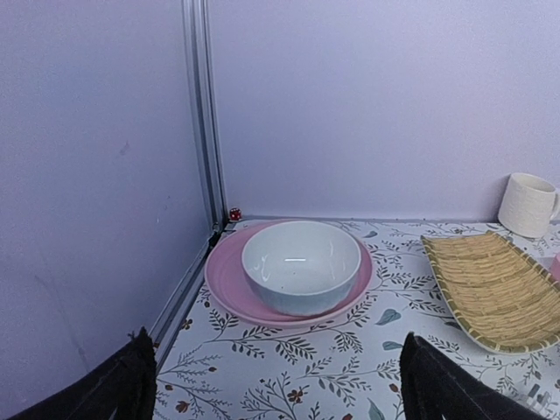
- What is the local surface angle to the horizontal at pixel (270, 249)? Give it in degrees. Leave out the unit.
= 53
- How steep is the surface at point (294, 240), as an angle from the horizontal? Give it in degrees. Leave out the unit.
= 52
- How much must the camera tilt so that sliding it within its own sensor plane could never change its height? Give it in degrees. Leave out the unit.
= 63
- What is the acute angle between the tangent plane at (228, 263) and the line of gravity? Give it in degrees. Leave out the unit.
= 79
